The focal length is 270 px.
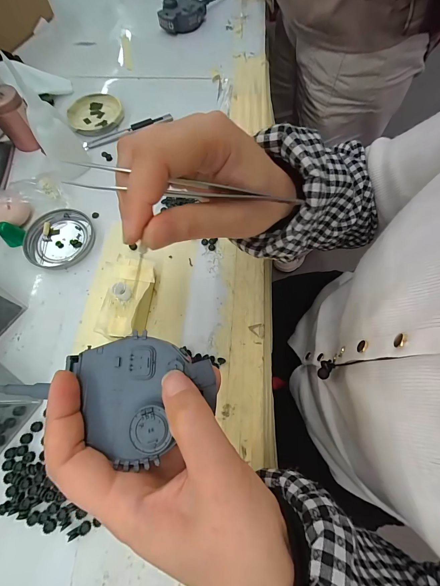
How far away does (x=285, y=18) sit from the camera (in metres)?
0.529

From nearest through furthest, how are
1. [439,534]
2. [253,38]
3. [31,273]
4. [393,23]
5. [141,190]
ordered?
1. [141,190]
2. [439,534]
3. [31,273]
4. [393,23]
5. [253,38]

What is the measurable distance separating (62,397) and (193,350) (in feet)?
0.472

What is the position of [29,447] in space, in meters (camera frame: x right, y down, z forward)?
(-0.171, 0.139, 0.246)

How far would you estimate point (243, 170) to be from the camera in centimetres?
14.9

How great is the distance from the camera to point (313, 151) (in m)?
0.188

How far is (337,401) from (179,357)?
0.198m

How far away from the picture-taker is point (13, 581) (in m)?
0.209

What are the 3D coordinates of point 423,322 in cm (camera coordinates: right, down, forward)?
(13.4, 1.9, 17.8)

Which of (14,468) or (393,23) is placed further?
(393,23)

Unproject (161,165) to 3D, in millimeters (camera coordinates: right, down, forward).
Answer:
(-27, -59, 123)

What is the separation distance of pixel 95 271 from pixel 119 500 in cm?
24.2

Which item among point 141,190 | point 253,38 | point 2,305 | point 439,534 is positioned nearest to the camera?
point 141,190

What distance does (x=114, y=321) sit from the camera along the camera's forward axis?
0.828 ft

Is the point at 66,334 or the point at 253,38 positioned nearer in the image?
the point at 66,334

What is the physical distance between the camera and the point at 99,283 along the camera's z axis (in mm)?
304

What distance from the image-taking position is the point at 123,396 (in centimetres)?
15.0

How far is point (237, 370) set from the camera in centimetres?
26.6

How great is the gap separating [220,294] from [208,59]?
55.5 cm

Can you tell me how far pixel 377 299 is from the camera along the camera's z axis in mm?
213

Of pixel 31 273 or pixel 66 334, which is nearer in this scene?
pixel 66 334

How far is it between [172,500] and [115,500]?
26mm

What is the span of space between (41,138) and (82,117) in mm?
128
